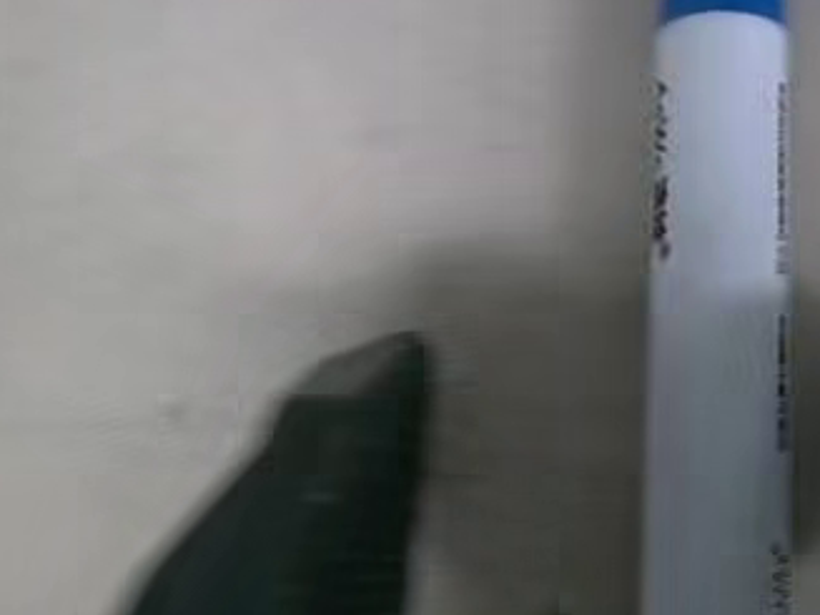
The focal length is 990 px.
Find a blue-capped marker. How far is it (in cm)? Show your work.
Pixel: (720, 375)
Opposite edges: (649, 311), (791, 315)
Span in the image = sqrt((791 - 649)**2 + (315 - 311)**2) = 142 px
True span ~ 1.4 cm
Depth = focal length * true span / span in the image = 990 * 1.4 / 142 = 9.8 cm
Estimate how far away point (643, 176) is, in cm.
11.1
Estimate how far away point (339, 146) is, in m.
0.11
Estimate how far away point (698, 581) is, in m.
0.09
